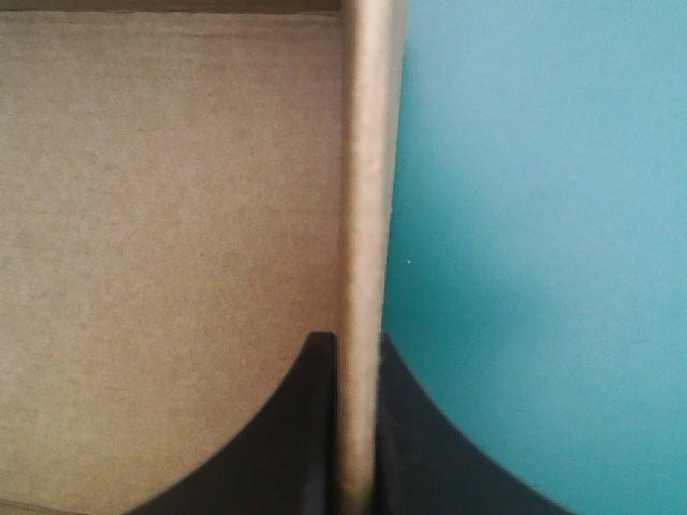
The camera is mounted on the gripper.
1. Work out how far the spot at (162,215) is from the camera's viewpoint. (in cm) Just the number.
16.9
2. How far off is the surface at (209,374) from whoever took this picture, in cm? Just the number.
17.6
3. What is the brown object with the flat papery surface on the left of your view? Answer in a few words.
a cardboard box
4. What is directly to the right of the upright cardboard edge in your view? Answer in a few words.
a plain teal surface
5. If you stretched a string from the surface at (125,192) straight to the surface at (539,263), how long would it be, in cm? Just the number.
13.9
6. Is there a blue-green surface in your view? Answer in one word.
Yes
